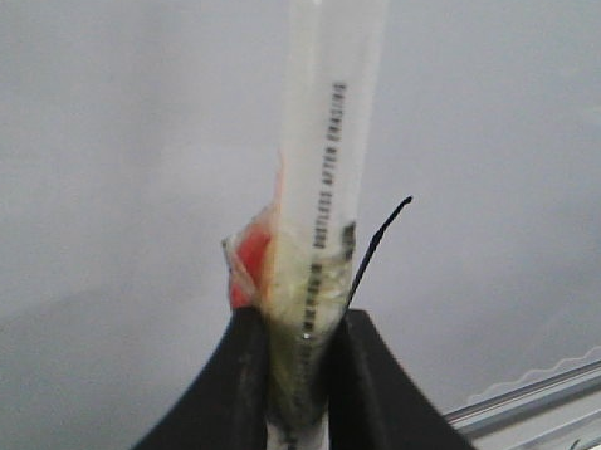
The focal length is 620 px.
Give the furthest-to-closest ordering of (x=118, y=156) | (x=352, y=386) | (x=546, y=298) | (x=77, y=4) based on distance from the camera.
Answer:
(x=546, y=298) > (x=118, y=156) > (x=77, y=4) > (x=352, y=386)

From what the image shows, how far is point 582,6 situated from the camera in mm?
195

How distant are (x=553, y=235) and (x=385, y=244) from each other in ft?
0.30

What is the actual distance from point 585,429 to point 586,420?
0.03 m

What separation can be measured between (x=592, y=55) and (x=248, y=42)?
0.13 metres

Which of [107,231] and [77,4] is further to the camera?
[107,231]

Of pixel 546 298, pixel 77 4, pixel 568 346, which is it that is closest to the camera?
pixel 77 4

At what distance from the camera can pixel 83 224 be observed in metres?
0.16

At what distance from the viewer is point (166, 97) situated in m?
0.15

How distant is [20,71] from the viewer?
13.0cm

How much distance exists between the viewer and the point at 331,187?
100 millimetres

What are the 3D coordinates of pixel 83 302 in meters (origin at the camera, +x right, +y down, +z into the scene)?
(-0.060, 0.021, 0.174)

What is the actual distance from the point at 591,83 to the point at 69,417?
0.21 meters

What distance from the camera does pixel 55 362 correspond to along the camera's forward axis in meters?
0.18

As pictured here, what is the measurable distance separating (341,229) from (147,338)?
109 millimetres

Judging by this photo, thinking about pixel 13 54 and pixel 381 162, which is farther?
pixel 381 162

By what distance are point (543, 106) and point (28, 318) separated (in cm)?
17.6

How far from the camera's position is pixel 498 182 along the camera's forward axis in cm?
22.9

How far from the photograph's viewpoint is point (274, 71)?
0.517 feet

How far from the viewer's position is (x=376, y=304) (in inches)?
9.40

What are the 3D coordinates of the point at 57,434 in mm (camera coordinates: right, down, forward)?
(-76, 65, 200)

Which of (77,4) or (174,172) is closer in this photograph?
(77,4)

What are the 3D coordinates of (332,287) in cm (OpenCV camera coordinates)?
(0.6, 1.1, 11.0)
